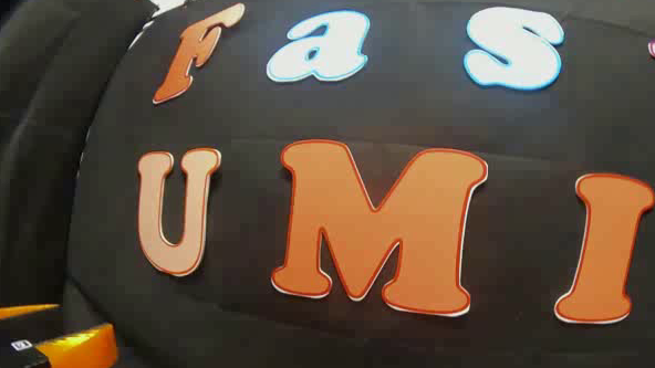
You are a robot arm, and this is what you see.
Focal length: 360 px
How far is the spot at pixel (359, 104) from me, looking through this camera? [inches]
Roughly 23.7 in
the camera and the spot at pixel (151, 177) less than 60 in apart? True or false?
True
Guess how far the spot at pixel (405, 165) is from the lens. [inches]
Roughly 21.6 in
Along the viewing direction, how far away is the spot at pixel (539, 301)? [inches]
Roughly 18.6 in
Tell me how far into the scene the spot at pixel (558, 297) sits, measured from the camera. [inches]
Roughly 18.1 in
what is distance of the spot at pixel (301, 345) to the camera
[inches]
Roughly 24.1 in
Depth to the spot at pixel (592, 81), please. [inches]
Roughly 18.7 in
Find the real distance, not the image one, between the spot at pixel (592, 81) and the spot at pixel (151, 177). [inches]
Roughly 35.8 in
